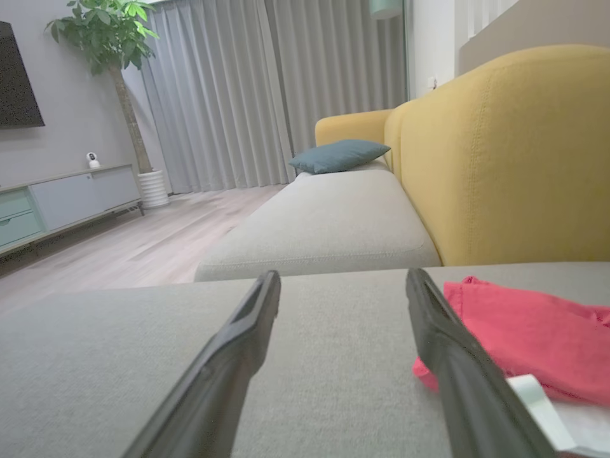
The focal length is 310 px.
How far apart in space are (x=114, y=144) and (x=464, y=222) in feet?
12.01

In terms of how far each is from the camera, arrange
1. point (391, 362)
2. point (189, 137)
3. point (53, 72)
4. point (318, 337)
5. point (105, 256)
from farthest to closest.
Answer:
point (189, 137) → point (53, 72) → point (105, 256) → point (318, 337) → point (391, 362)

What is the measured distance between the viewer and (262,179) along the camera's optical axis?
4.02 metres

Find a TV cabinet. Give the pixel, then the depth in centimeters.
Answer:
(28, 210), 216.7 centimeters

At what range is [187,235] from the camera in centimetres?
228.2

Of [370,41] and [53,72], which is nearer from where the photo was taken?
[53,72]

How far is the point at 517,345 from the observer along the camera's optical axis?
0.707 feet

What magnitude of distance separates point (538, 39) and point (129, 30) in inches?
134.48

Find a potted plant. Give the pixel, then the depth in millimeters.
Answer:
(103, 38), 3021 millimeters

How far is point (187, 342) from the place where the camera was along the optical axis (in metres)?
0.35

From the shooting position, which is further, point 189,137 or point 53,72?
point 189,137

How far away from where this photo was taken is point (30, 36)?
2.63m

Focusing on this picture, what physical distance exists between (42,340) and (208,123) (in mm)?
3865

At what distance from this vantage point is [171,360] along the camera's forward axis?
1.061 feet

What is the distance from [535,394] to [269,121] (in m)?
3.91

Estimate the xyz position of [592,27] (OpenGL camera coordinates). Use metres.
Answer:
(0.595, 0.423, -0.596)

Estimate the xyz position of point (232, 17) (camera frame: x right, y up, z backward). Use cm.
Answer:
(-75.6, 224.3, -356.4)

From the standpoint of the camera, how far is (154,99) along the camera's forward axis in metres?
3.95

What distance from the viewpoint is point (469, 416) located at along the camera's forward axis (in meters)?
0.06
